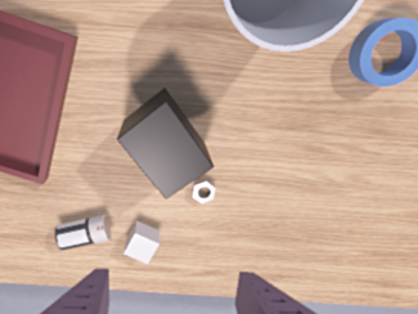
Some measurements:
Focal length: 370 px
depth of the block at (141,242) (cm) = 33.5
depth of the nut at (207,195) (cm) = 35.1
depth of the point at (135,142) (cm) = 26.6
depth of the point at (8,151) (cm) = 31.3
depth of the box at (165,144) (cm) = 26.9
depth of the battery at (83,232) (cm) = 32.5
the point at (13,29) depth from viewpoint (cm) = 28.5
